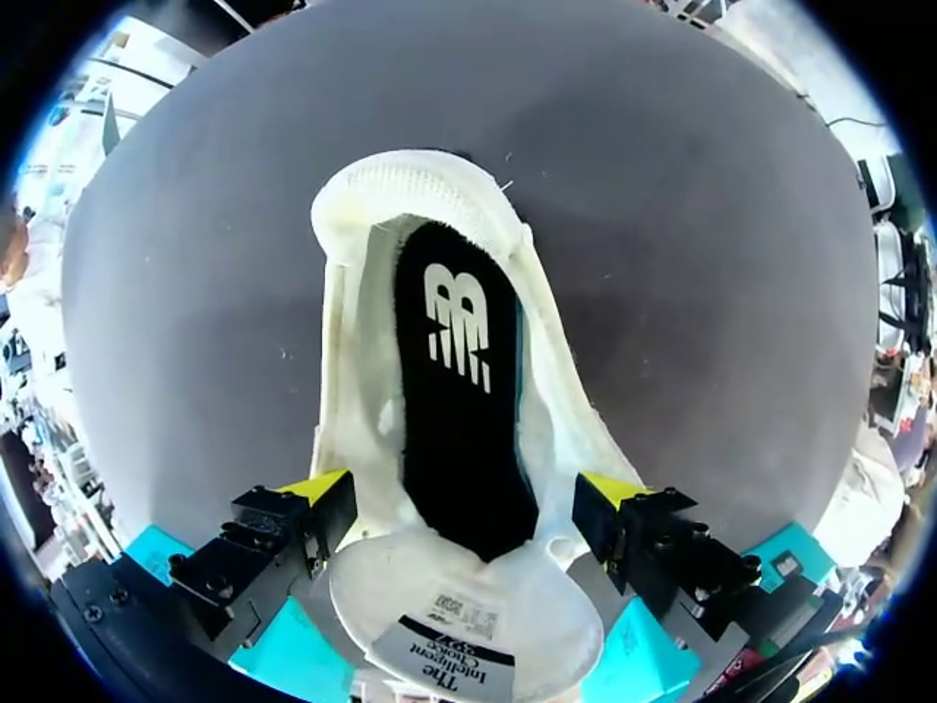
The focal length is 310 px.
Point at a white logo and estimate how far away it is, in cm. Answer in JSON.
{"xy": [457, 306], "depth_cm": 13.7}
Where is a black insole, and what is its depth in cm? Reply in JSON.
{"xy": [463, 399], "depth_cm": 14.9}
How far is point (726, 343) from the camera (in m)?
0.173
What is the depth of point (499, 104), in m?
0.145
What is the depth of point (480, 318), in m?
0.136
